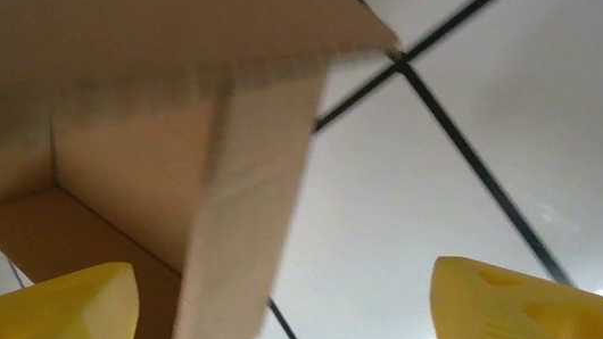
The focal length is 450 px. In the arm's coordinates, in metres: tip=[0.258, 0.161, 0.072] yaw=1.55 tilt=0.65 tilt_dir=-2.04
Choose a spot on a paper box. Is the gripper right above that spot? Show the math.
Paper box: pixel (85, 166)
Spot straight below the gripper: (389, 195)
Gap right in the image ≈ -0.156 m
Gap up in the image ≈ -0.013 m, ignoring height (the point only appears above the landing spot because of the viewpoint)
Image right, in the arm's axes = (cos(yaw), sin(yaw)) = (cos(1.55), sin(1.55)) = (0.021, 1.000)
Image up, in the arm's axes = (-sin(yaw), cos(yaw)) = (-1.000, 0.021)
Move = gap right × image right + gap up × image up = -0.156 × (0.021, 1.000) + (-0.013) × (-1.000, 0.021) = (0.010, -0.156) m
Target = tip + move = (0.258, 0.161) + (0.010, -0.156) = (0.268, 0.005) m
Distance to move = √(0.010² + (-0.156)²) = 0.156 m
Lined up (within 0.02 m)? 0.156 ≥ 0.02, so no
